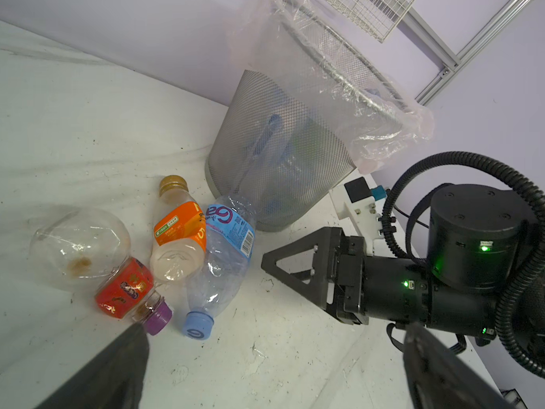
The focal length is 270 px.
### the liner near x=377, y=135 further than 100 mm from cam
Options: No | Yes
Yes

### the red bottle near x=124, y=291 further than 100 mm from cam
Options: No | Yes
Yes

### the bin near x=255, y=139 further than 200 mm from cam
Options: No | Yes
Yes

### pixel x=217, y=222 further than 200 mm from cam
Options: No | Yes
Yes

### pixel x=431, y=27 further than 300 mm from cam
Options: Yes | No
Yes

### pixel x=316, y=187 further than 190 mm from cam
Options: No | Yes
Yes

